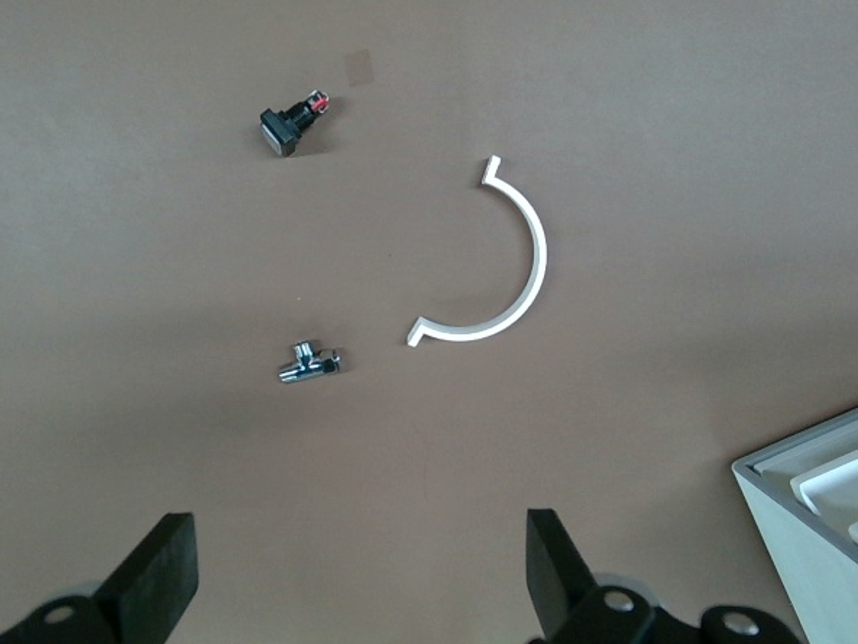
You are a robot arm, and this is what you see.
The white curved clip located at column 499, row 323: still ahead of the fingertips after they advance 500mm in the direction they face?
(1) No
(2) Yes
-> (1)
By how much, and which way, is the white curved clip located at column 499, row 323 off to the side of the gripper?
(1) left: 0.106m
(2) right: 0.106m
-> (2)
